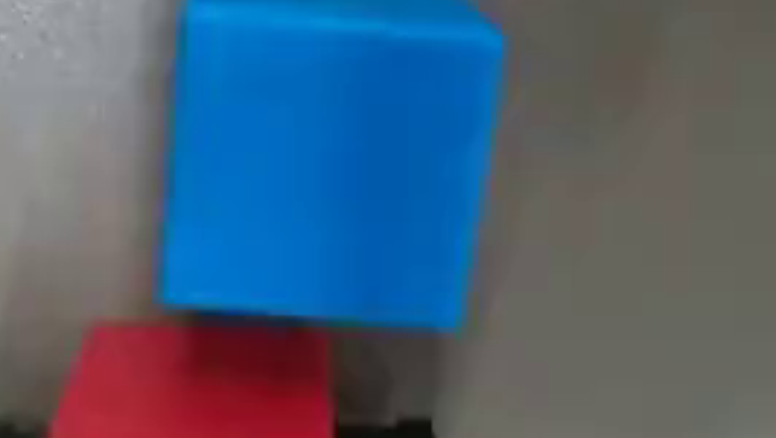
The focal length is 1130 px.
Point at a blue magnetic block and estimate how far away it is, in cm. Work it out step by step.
Location: (336, 97)
Edges: (172, 132), (485, 164)
Span in pixels = sqrt((485 - 172)^2 + (164 - 132)^2) = 315 px
Actual span: about 3.5 cm
Depth = focal length * actual span / span in pixels = 1130 * 3.5 / 315 = 12.6 cm
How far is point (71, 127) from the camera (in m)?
0.158
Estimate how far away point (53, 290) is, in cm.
16.4
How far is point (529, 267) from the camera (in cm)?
16.5
